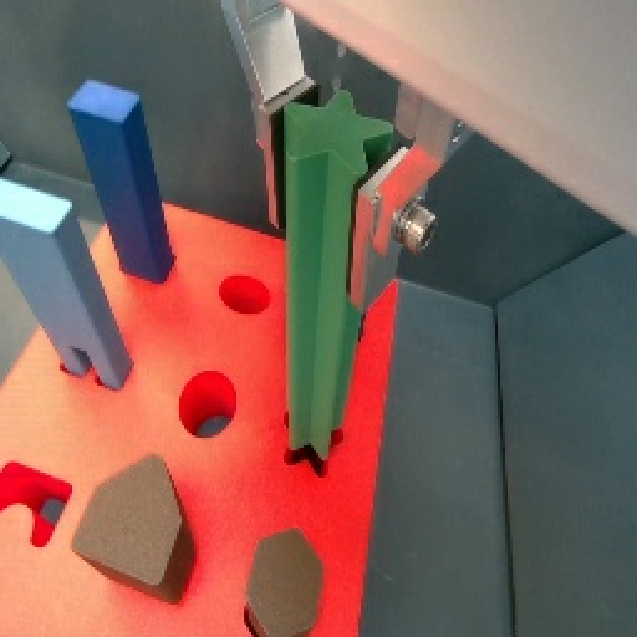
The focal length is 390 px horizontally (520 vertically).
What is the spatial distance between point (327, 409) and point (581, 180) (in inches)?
5.94

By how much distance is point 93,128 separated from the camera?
0.207 metres

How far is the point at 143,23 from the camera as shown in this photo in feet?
1.021

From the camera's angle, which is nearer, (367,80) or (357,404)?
(357,404)

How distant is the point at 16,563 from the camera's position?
19.4 centimetres

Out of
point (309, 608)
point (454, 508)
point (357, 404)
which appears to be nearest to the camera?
point (309, 608)

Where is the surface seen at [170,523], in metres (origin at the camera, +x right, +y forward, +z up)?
(-0.059, 0.162, -0.065)

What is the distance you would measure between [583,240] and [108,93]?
35.6 cm

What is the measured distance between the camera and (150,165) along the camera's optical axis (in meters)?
0.234

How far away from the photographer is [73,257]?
0.577ft

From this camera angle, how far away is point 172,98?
0.335 metres

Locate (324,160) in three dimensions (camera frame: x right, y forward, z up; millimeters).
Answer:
(4, 127, 39)

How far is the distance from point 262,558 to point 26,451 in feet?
0.506

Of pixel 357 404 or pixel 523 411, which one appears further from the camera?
pixel 523 411

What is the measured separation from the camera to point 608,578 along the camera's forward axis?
0.221 metres

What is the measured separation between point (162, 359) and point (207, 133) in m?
0.171

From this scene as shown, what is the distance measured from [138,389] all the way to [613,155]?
0.805ft

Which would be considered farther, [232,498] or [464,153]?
[464,153]

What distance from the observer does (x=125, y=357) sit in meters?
0.238

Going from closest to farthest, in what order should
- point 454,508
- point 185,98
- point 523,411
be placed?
point 454,508 → point 523,411 → point 185,98

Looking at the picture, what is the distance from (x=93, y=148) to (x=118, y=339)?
0.270 ft

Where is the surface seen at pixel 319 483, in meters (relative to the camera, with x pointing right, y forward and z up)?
(0.005, 0.227, -0.073)

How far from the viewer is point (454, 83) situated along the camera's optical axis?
0.228 ft
